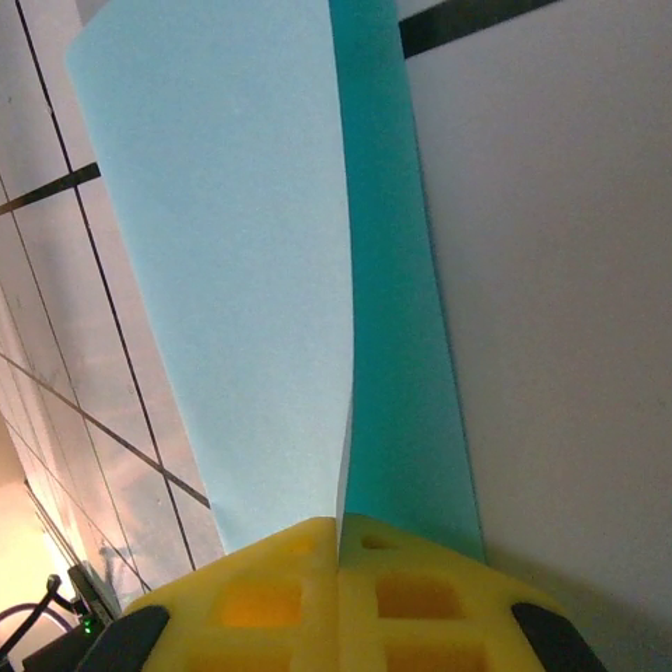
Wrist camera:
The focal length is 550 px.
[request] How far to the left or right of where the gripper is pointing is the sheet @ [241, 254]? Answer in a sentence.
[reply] The sideways correction needed to align the end effector with the sheet @ [241, 254] is 0.017 metres to the left.
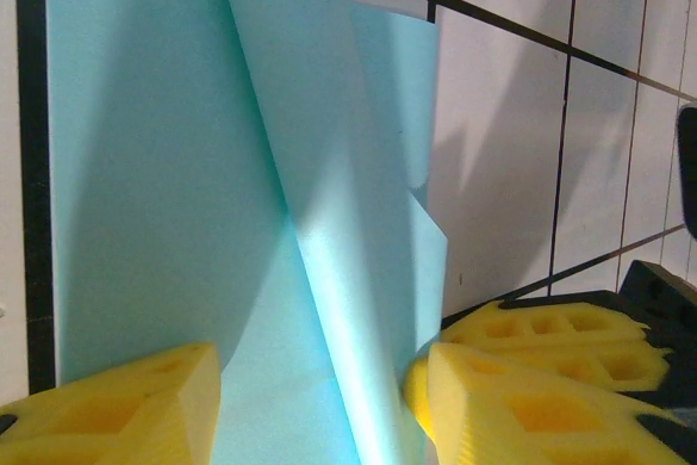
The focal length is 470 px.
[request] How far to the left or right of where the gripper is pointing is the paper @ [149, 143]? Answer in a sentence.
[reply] The sideways correction needed to align the end effector with the paper @ [149, 143] is 0.031 metres to the left.
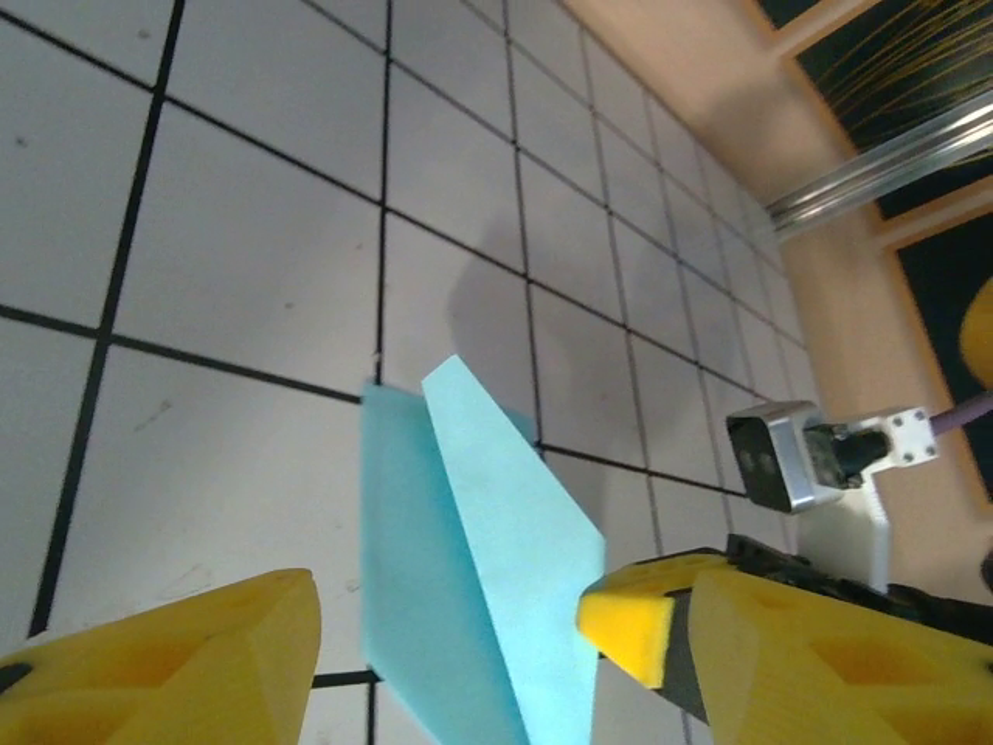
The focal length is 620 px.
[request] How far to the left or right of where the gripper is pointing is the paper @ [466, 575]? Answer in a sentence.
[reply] The sideways correction needed to align the end effector with the paper @ [466, 575] is 0.014 metres to the left.
